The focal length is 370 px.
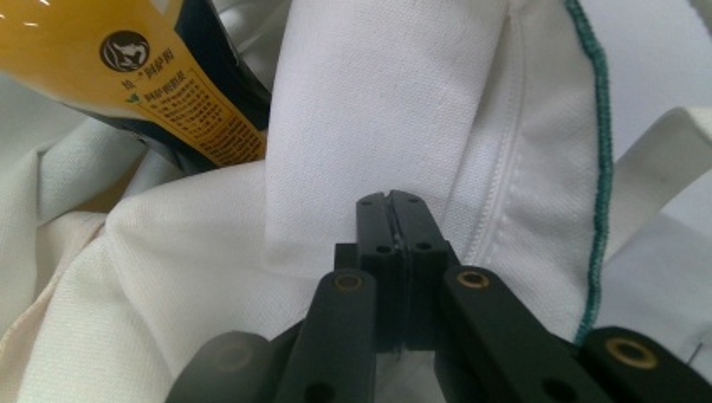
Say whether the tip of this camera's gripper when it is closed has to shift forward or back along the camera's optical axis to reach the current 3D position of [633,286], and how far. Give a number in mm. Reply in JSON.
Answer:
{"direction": "forward", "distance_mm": 39}

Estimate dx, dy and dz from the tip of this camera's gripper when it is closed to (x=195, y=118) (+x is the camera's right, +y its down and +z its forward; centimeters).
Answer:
(-6.3, -3.7, 1.2)

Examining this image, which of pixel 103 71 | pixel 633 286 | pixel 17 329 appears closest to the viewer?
pixel 103 71

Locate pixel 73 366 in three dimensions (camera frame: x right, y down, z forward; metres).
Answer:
(-0.076, 0.045, 0.098)

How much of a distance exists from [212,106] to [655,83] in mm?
209

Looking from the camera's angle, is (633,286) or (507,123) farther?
(633,286)

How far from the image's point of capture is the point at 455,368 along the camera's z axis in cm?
6.9

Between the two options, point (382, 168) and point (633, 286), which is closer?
point (382, 168)

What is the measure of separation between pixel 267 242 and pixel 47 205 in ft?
0.36

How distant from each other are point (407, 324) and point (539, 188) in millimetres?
51

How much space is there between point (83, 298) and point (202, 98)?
7.1 cm

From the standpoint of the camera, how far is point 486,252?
0.10 metres

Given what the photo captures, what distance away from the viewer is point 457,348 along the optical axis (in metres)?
0.07

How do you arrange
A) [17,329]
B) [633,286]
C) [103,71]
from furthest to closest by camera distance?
1. [633,286]
2. [17,329]
3. [103,71]

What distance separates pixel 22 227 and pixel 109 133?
0.05 metres

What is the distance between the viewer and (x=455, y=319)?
0.215 ft

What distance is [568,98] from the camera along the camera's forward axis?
0.315ft

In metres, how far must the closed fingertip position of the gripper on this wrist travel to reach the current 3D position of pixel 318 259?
0.02

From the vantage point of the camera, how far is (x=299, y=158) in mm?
102

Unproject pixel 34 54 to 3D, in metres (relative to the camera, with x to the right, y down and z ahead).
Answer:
(-0.075, -0.035, 0.085)

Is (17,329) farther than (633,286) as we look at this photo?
No

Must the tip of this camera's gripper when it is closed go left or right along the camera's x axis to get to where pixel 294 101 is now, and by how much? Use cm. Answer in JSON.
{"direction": "left", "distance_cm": 2.5}

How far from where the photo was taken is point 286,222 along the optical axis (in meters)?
0.11

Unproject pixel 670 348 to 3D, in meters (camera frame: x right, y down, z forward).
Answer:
(0.124, 0.057, 0.142)

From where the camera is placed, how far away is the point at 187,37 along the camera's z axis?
103 mm

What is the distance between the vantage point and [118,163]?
0.17m
